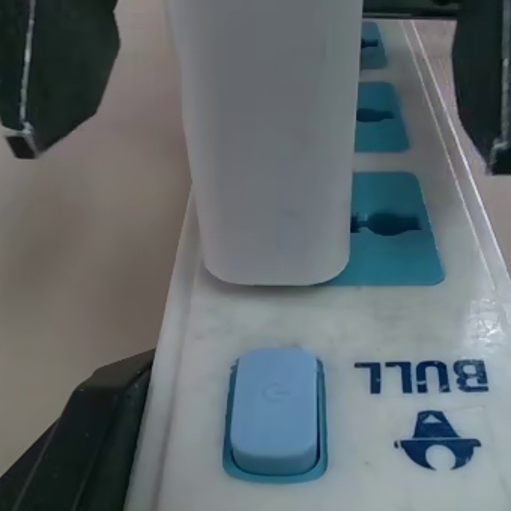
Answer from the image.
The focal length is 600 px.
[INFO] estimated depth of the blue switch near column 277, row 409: 7.5 cm.
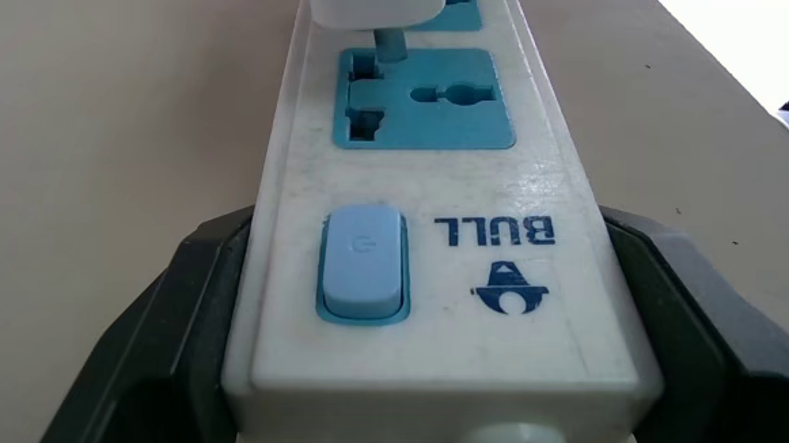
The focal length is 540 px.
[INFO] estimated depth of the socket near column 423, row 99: 11.1 cm.
